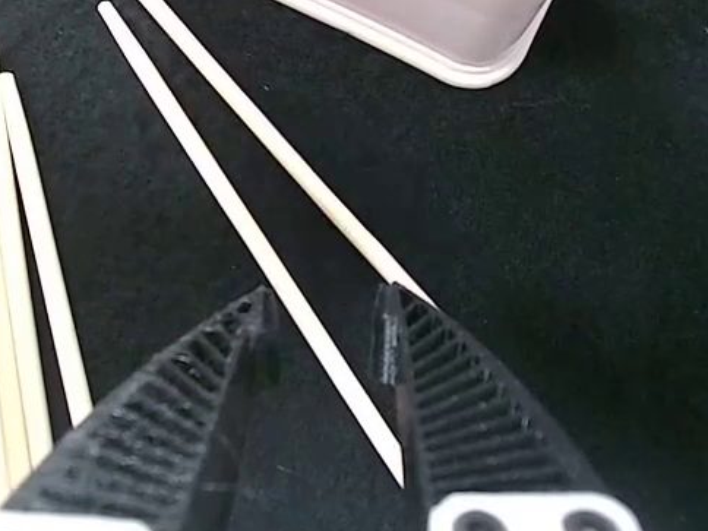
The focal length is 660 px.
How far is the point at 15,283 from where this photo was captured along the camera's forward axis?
18.3 cm

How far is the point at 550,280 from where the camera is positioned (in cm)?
19.4

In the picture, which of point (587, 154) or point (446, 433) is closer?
point (446, 433)

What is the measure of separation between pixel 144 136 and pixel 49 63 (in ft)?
0.123

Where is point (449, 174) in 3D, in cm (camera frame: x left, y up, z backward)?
(-2.9, 2.7, -19.8)

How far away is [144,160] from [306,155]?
0.157 feet

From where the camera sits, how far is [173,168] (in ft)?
0.634

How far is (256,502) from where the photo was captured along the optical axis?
176 mm

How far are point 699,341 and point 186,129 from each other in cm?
16.3

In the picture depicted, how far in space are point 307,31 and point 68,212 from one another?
0.091 meters

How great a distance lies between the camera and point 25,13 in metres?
0.200

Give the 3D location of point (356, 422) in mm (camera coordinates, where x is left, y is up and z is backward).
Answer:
(-1, -43, -182)

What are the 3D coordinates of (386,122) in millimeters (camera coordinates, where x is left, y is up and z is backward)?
(-10, 44, -200)

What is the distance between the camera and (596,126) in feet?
0.671

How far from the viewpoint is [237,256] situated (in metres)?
0.189

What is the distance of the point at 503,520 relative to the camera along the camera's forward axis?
8.2cm

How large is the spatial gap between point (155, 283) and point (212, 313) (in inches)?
0.74

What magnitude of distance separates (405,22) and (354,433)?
119 mm

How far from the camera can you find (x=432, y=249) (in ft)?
0.634

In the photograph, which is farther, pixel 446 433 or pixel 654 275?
pixel 654 275

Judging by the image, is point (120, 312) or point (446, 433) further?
point (120, 312)
